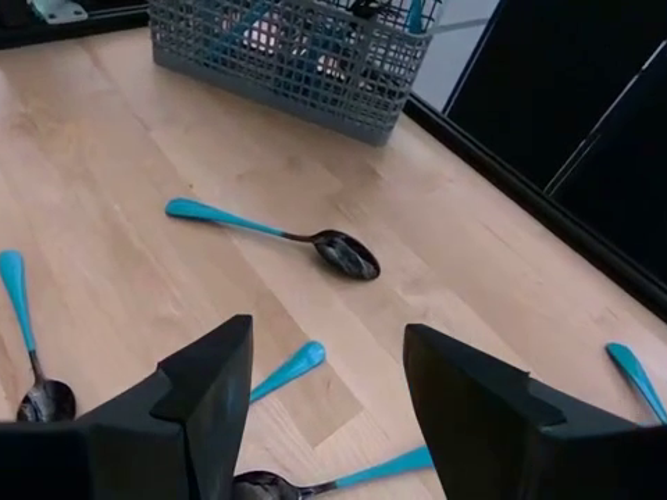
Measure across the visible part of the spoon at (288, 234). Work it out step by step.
Real size ≈ 18.7 cm
Edge pixels: (183, 198), (379, 266)
Size in pixels = √((379 − 183)² + (266 − 198)²) = 207 px
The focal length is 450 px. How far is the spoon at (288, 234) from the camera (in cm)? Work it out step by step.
Depth = focal length × real size / size in pixels = 450 × 18.7 / 207 = 40.7 cm
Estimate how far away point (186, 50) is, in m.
0.53
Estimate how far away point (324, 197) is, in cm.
45.1
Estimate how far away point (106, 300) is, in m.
0.34
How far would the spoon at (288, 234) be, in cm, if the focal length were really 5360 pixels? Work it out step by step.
Depth = focal length × real size / size in pixels = 5360 × 18.7 / 207 = 484.2 cm
